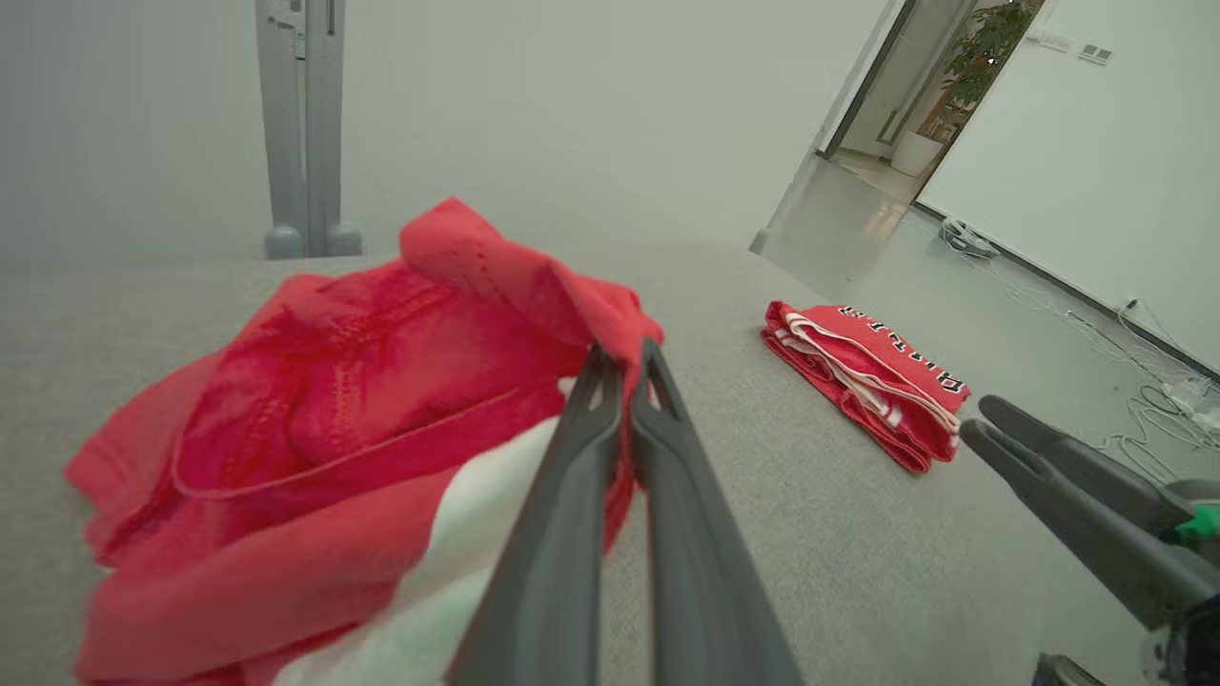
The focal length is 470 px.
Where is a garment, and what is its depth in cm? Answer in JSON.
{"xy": [891, 389], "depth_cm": 37.5}
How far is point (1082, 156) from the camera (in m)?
2.73
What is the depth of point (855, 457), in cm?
34.3
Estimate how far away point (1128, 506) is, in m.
0.17
